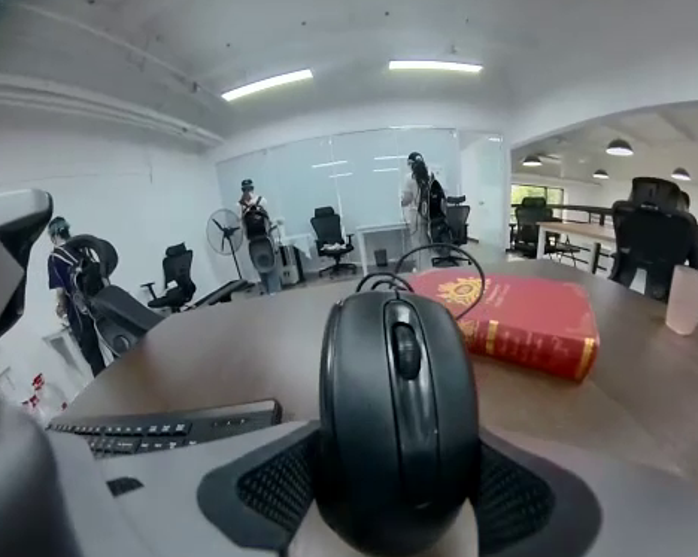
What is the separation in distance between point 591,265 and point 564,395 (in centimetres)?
310.3

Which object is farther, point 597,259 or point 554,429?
point 597,259

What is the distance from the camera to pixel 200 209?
3.65 meters

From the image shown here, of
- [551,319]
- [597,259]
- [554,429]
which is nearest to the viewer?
[554,429]

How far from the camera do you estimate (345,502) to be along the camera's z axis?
6.2cm

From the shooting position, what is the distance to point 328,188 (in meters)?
3.89

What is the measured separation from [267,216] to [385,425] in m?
3.10

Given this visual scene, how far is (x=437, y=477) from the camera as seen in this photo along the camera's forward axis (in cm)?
5.7

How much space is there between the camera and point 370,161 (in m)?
3.69

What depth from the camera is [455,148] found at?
3417 millimetres

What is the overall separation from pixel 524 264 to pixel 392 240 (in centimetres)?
337.8

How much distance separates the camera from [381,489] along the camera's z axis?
59 mm

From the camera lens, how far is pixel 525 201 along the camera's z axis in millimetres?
2406

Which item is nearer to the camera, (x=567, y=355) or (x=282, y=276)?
(x=567, y=355)

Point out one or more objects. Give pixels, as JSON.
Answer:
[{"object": "mouse", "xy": [395, 417]}]

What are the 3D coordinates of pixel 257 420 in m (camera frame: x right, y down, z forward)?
(-0.084, 0.119, 0.170)

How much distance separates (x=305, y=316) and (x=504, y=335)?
334mm

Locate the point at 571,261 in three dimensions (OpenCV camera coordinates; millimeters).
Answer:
(3007, -367, 2226)
